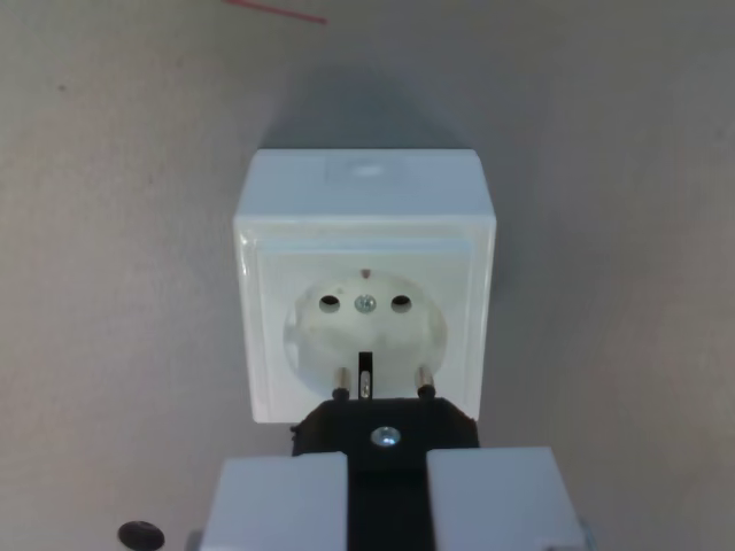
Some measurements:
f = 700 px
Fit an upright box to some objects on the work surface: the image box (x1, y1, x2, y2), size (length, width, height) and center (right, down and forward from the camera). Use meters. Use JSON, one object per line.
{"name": "white power socket", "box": [234, 149, 496, 422], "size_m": [0.060, 0.058, 0.051], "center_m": [0.000, 0.000, 0.188]}

